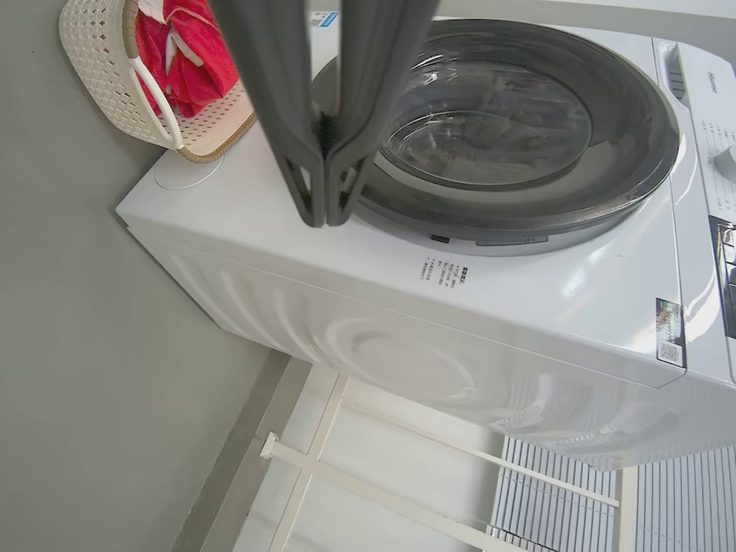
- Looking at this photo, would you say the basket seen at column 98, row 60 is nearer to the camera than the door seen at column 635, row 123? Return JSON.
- {"value": true}
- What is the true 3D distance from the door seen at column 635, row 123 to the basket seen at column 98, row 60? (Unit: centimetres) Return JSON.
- {"value_cm": 62.7}
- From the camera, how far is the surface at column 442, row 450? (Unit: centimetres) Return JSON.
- {"value_cm": 116.3}
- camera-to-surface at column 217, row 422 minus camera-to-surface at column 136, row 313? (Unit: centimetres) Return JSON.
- {"value_cm": 36.6}
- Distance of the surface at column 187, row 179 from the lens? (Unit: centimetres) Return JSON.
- {"value_cm": 51.6}
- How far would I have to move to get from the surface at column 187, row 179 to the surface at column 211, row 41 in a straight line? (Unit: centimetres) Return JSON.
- {"value_cm": 18.2}
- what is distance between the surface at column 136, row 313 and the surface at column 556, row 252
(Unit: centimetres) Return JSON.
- {"value_cm": 63.0}
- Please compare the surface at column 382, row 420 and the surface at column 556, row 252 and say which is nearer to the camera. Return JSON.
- {"value": "surface at column 556, row 252"}
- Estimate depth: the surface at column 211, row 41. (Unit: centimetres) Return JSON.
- {"value_cm": 46.5}
